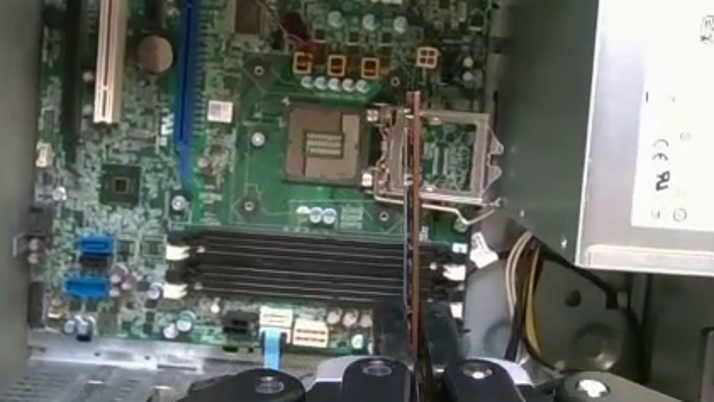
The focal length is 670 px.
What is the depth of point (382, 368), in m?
0.121
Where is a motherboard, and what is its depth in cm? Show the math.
Location: (224, 82)
Edges: (40, 113), (496, 149)
Size in pixels = √((496 - 40)² + (149 - 113)²) = 457 px
True size ≈ 24.7 cm
Depth = focal length × true size / size in pixels = 670 × 24.7 / 457 = 36.2 cm
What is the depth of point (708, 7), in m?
0.227
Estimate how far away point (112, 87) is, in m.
0.350
